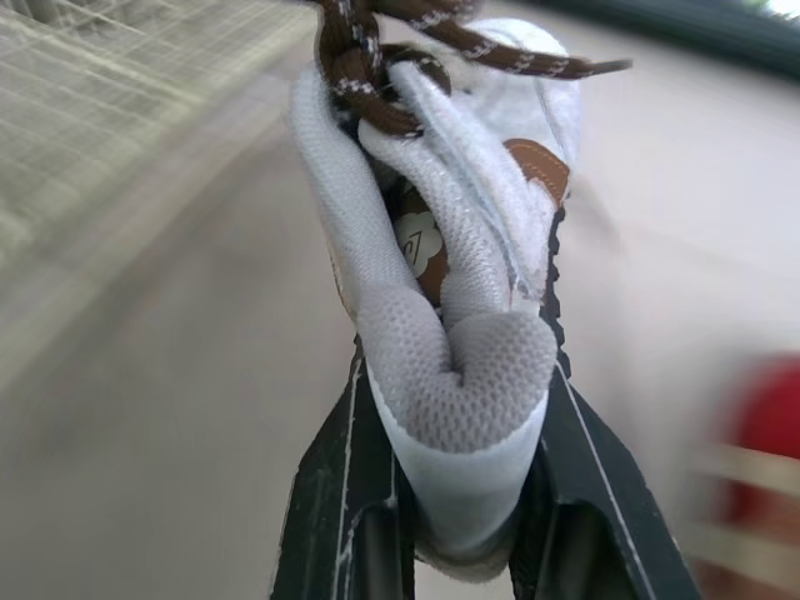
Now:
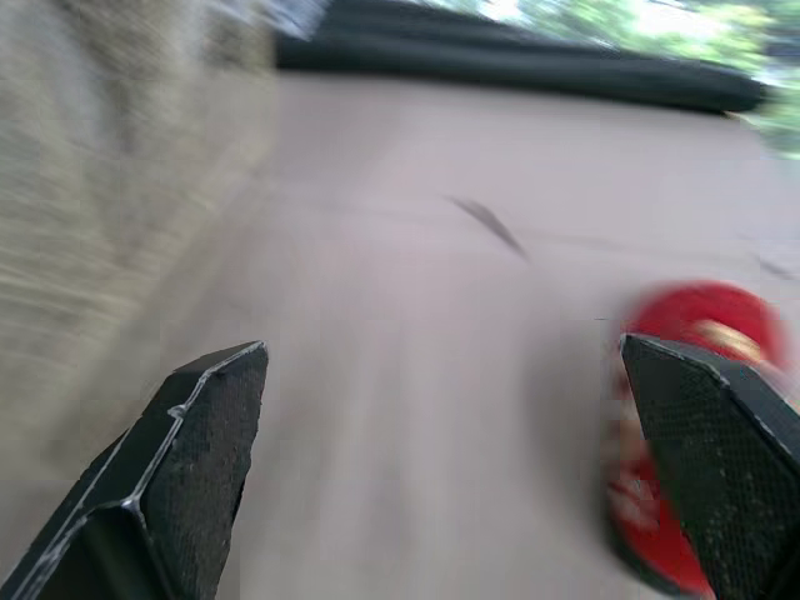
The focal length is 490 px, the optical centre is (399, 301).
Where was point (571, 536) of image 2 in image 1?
out of view
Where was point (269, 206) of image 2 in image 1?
[271, 123]
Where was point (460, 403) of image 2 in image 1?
hidden
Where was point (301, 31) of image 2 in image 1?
out of view
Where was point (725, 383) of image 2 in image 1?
on the gripper
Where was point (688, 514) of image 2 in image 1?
on the gripper
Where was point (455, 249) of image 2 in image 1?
hidden
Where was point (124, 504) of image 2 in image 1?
on the gripper
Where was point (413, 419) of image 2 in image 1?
hidden
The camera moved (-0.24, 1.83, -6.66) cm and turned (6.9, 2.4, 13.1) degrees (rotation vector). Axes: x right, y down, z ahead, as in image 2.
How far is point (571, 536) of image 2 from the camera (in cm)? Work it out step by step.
Same point in image 1: out of view, so can't triangulate
Estimated depth ≈ 17.1 cm
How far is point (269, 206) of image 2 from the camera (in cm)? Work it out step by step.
Same point in image 1: (271, 123)
Lens distortion: small
With the camera's turn undone = (271, 123) rotated by (-6.9, -2.4, -13.1) degrees = (224, 220)
Parallax in x = 224 − 269 = -45 px
Pixels from centre = 224 − 399 = -175 px
Depth = (focal length × move right − pixels from centre × move ahead) / parallax = (490 × (-0.24) − (-175) × (-6.66)) / (-45) = (-117.6 − 1165.5) / (-45) = -1283.1 / (-45) = 28.5 cm
